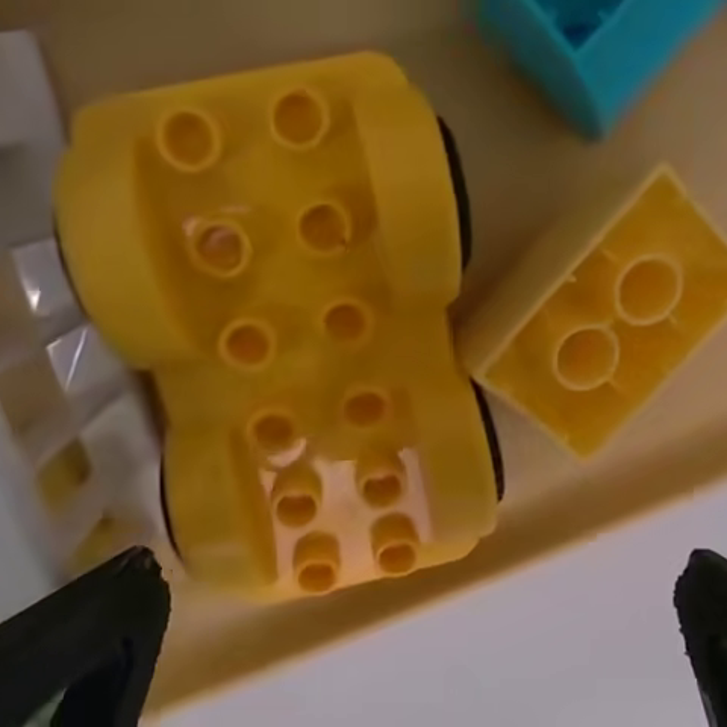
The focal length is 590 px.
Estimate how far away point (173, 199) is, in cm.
8.6
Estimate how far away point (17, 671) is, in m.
0.061
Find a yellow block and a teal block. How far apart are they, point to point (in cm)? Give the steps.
Yellow block: pixel (612, 312), depth ≈ 10.6 cm
Teal block: pixel (594, 52), depth ≈ 9.2 cm
Gap across the image ≈ 4.0 cm
Depth gap = 10.6 − 9.2 = 1.4 cm
Distance = √(gap across the image² + depth gap²) = √(4.0² + 1.4²) = 4.2 cm
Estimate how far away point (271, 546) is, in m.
0.105
